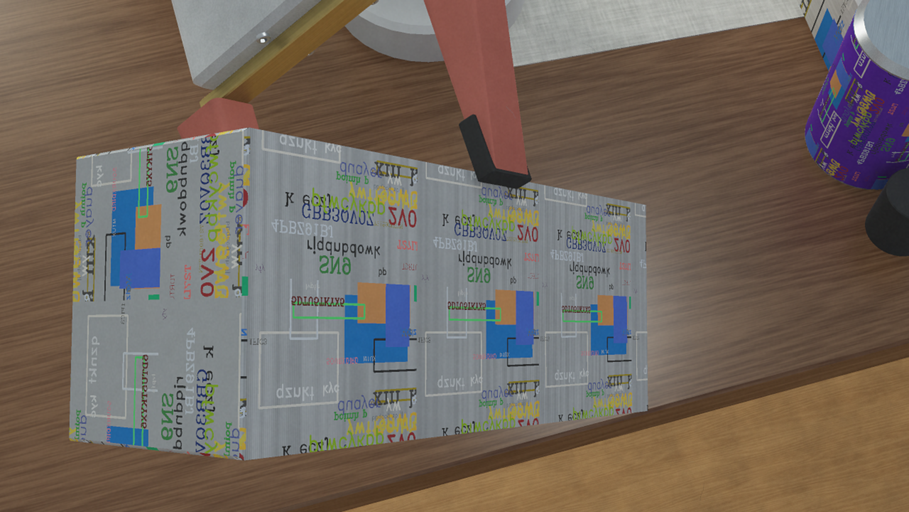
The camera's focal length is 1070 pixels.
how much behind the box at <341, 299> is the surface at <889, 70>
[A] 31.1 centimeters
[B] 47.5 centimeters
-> [A]
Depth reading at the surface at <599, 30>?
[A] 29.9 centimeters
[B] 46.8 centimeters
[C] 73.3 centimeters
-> [C]
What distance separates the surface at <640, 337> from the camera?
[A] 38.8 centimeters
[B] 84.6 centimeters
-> [A]
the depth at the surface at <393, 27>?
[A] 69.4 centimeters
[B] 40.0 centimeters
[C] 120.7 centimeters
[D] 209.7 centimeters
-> [A]
